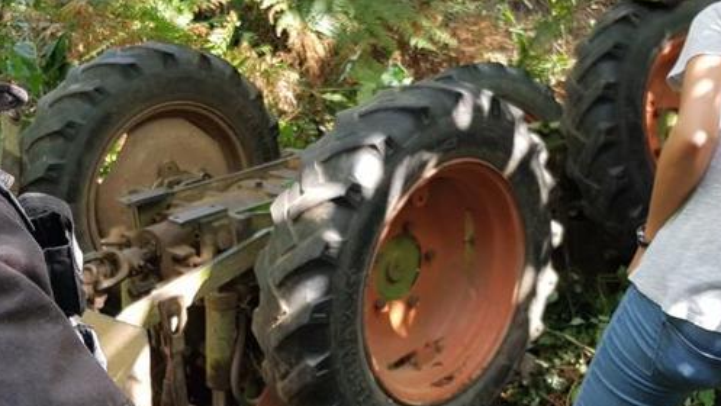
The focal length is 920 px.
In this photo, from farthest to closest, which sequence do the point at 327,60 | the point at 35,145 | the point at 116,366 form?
the point at 327,60 → the point at 35,145 → the point at 116,366

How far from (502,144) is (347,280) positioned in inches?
31.0

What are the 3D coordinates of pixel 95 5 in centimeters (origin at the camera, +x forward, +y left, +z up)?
(583, 164, 123)

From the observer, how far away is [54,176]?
3.46 meters

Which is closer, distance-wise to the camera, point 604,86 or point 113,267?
point 113,267

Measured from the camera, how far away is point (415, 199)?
10.4ft

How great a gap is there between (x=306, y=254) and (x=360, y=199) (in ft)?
0.74

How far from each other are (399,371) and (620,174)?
1206 mm

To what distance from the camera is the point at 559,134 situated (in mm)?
3813

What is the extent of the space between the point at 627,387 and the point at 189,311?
1524mm

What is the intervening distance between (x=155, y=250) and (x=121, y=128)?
0.66 m

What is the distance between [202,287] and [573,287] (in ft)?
6.05

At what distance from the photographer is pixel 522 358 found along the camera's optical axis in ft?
11.1

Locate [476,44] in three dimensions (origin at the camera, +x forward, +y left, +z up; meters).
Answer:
(6.10, -0.77, 1.06)

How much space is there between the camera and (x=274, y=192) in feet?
11.2

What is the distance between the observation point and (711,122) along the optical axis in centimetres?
215

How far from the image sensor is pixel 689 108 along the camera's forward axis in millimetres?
2166

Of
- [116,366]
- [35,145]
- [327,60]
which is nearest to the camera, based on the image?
[116,366]

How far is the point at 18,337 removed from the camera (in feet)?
3.68

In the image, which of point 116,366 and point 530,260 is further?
point 530,260

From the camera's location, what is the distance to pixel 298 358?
2.65m

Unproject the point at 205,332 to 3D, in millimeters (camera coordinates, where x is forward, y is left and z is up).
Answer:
(3212, 529, -444)

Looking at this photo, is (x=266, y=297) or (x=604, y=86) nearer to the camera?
(x=266, y=297)
